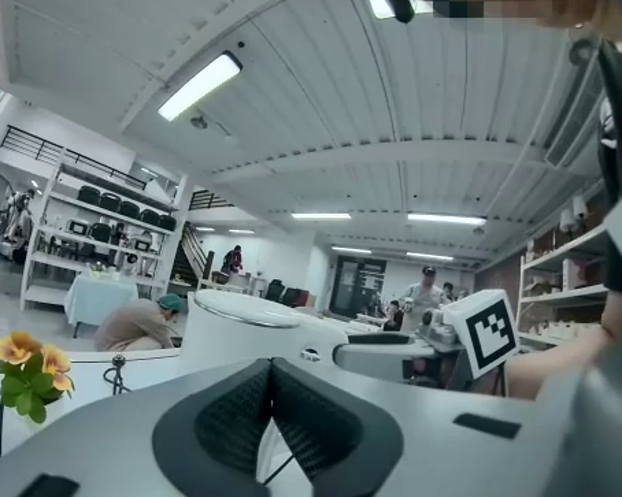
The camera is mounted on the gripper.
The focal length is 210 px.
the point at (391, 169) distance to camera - 276 centimetres.
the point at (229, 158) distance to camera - 307 centimetres.
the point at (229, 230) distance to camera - 539 centimetres.
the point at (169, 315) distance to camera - 134 centimetres.
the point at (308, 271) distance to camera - 494 centimetres.
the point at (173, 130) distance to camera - 237 centimetres.
